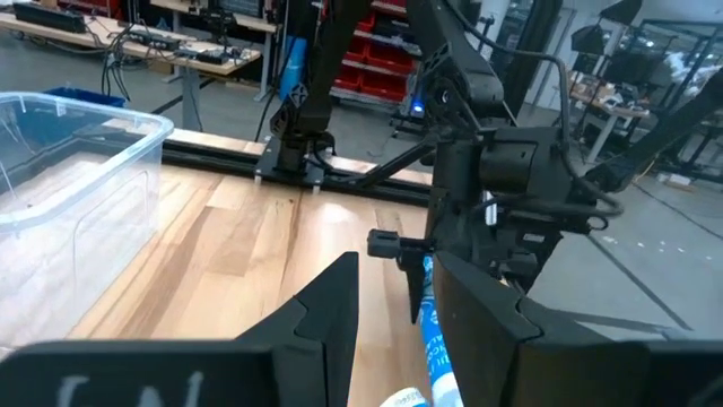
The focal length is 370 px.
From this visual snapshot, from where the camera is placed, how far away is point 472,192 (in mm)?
357

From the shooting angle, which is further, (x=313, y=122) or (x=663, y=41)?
(x=663, y=41)

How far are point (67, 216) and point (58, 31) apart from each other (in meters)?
1.993

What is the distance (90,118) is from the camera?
43.6cm

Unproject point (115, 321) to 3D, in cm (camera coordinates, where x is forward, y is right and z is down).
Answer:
(35.6, -24.4, 11.3)

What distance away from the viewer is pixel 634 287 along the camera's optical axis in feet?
7.824

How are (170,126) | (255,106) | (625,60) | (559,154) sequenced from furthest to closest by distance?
1. (625,60)
2. (255,106)
3. (170,126)
4. (559,154)

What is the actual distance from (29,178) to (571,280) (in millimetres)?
2573

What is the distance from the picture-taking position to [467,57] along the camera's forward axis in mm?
368

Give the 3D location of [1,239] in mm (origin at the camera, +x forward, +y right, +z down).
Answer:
(240, -240, 21)

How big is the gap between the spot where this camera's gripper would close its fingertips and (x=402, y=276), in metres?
0.423

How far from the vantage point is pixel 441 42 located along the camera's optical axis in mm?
369

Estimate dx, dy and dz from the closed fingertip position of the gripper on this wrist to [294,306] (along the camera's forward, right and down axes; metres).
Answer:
(-0.040, -0.024, 0.000)

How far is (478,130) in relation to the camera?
0.342 m

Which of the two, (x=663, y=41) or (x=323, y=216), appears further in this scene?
(x=663, y=41)

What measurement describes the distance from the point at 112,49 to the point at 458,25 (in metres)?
1.861

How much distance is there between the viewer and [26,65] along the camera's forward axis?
9.907 feet

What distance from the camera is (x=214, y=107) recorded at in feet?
11.514

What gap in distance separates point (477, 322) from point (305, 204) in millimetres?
582

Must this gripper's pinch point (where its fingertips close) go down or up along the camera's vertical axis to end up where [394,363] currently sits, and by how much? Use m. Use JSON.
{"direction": "down", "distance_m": 0.147}

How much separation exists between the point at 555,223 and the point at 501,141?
1.701 ft

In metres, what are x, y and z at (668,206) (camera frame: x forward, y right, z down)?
(4.005, 3.362, -0.005)

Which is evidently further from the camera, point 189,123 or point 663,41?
point 663,41

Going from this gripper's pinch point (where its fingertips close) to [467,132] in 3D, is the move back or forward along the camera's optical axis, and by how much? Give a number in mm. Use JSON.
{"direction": "forward", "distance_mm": 240}

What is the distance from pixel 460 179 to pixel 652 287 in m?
2.811

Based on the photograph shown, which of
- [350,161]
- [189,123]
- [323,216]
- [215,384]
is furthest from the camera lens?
[189,123]

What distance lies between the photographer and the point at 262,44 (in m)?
3.827
